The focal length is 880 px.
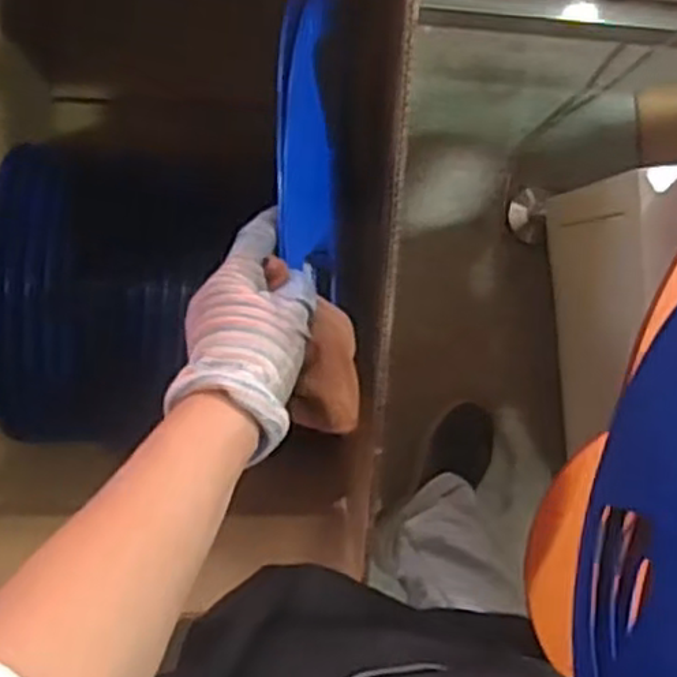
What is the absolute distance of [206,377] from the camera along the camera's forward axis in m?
0.470

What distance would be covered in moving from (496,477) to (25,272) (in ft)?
2.241

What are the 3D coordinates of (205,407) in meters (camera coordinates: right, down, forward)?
(-0.066, 0.035, 0.459)

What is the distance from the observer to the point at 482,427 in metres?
1.177

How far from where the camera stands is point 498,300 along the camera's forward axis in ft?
3.975

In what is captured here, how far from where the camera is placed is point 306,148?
58.4 centimetres

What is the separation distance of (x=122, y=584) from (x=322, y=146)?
1.141ft

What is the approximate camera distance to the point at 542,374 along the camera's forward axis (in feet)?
3.933

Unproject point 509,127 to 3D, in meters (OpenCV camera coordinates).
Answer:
(0.246, -0.299, 1.230)

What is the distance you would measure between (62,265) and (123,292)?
0.059 metres

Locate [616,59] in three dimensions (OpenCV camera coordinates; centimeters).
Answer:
(38.1, -38.0, 117.0)

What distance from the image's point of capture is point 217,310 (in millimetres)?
499

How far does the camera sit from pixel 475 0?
1216 mm

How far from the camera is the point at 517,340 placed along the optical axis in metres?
1.210

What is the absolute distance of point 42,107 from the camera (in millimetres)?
1010

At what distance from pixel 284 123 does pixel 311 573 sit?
28.8cm

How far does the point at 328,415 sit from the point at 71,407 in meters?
0.434

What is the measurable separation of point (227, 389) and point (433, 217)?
0.792 metres
